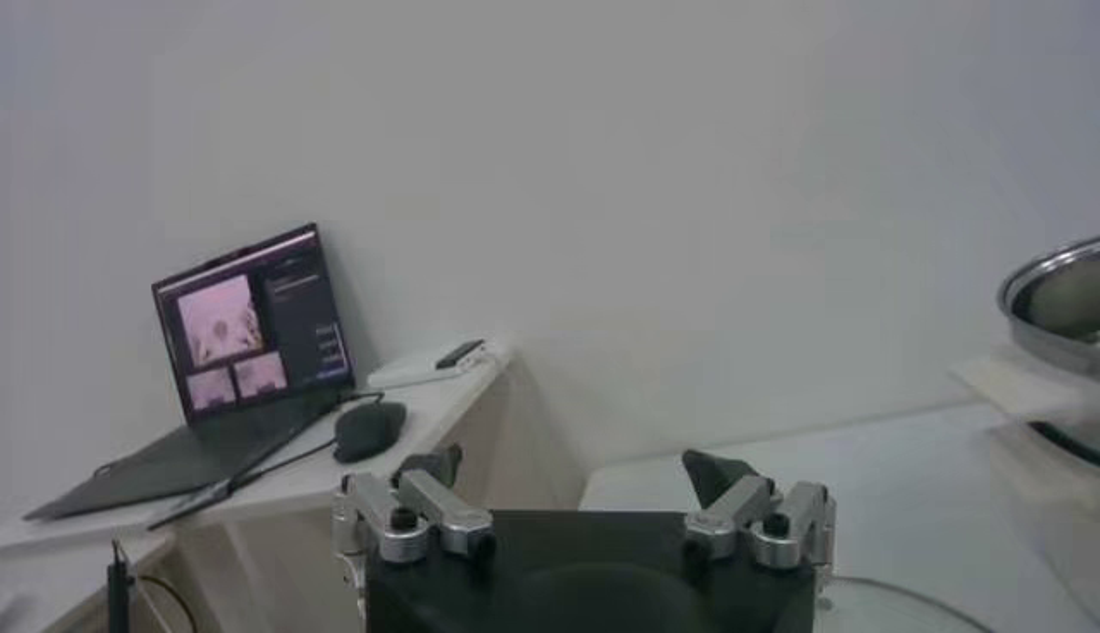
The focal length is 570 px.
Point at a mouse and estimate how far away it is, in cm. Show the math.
Pixel: (368, 425)
Endpoints: (336, 440), (402, 420)
Apparent size = √((402 − 336)² + (440 − 420)²) = 69 px
Physical size ≈ 6.6 cm
Distance = focal length × physical size / apparent size = 570 × 6.6 / 69 = 54.5 cm
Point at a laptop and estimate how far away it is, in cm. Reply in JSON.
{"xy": [241, 355], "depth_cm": 90.5}
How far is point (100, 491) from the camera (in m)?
0.722
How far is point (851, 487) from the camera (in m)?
0.593
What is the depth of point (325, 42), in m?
0.775
